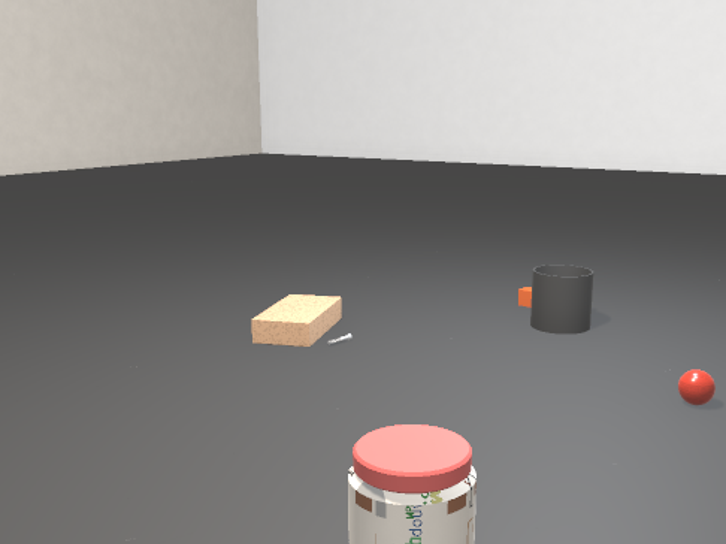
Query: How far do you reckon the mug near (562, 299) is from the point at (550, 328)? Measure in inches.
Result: 1.8 inches
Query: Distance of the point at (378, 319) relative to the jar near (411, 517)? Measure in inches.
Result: 29.2 inches
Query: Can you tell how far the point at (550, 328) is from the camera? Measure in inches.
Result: 45.4 inches
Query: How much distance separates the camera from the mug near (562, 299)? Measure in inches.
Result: 44.8 inches
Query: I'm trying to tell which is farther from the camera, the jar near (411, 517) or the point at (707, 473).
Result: the point at (707, 473)
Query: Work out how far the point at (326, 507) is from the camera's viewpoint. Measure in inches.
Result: 26.2 inches
